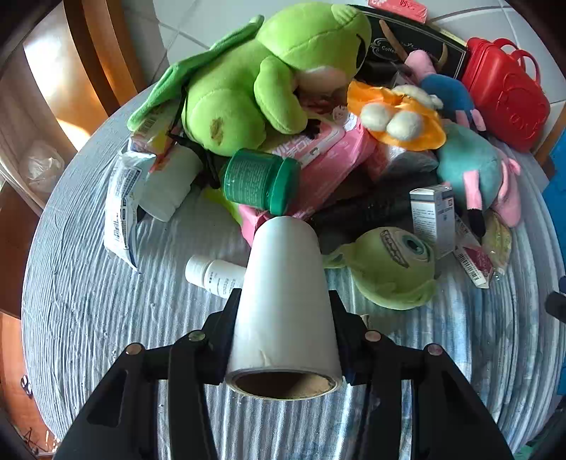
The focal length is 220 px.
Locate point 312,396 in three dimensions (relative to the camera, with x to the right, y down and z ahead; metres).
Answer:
(0.013, 0.071, 0.080)

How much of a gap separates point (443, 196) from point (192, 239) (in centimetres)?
22.8

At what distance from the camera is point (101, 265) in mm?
182

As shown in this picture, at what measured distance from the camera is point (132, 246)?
0.155 metres

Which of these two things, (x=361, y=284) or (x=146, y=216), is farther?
(x=146, y=216)

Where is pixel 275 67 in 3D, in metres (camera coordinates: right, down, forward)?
(-0.005, -0.136, 0.131)

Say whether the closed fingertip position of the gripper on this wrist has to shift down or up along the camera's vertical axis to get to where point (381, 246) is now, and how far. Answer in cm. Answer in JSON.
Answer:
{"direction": "up", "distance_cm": 3.0}

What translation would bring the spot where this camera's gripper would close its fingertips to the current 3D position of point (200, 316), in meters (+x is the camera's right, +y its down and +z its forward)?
(-0.067, 0.028, 0.032)

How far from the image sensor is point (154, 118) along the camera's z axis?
16.6 cm

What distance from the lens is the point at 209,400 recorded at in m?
0.131

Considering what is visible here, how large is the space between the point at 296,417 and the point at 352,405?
0.044m

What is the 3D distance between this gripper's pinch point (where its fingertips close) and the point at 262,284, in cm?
4.3

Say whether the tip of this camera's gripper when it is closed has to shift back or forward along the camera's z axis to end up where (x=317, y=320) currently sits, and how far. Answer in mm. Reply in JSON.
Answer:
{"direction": "back", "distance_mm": 51}

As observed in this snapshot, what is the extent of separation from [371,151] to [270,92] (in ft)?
0.315

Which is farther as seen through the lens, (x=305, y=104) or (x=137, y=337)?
(x=305, y=104)

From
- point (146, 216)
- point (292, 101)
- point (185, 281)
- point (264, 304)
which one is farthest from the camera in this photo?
point (146, 216)

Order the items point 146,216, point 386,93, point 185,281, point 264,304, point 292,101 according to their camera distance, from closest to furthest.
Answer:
point 264,304, point 386,93, point 292,101, point 185,281, point 146,216

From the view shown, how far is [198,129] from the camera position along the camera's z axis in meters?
0.154

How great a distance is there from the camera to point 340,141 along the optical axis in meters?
0.167

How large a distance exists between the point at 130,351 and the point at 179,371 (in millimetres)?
26

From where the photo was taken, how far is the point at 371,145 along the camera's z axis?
0.157 m

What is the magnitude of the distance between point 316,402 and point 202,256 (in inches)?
5.95

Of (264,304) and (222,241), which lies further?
(222,241)

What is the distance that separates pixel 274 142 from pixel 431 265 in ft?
0.521

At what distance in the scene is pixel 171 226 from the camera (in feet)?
0.654

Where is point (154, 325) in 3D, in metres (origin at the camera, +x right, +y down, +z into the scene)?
(-0.113, 0.075, 0.157)

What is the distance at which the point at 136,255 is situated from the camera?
15.8cm
